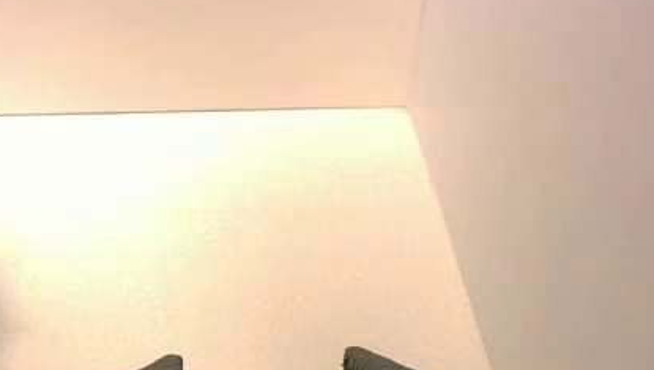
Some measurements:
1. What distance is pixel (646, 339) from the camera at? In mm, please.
362 millimetres
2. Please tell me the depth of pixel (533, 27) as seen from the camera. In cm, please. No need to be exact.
48 centimetres
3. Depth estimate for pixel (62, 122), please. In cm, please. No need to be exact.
69 centimetres
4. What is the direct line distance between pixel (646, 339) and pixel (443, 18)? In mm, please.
372 millimetres
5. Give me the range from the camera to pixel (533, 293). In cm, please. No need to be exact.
47 centimetres
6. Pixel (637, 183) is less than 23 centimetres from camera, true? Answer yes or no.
no
